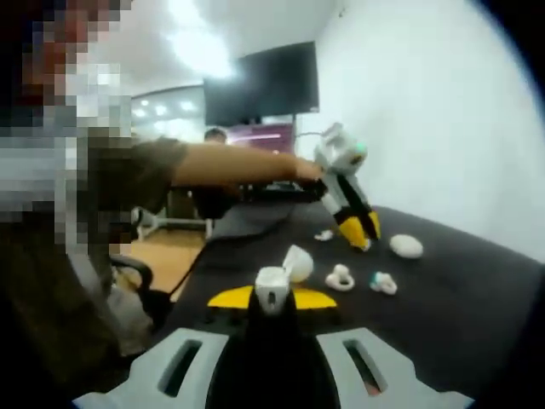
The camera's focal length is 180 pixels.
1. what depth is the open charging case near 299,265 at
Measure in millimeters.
112 mm
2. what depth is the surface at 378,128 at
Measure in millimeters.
726 mm
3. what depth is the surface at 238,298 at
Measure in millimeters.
87 mm
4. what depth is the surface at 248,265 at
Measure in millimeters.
202 mm
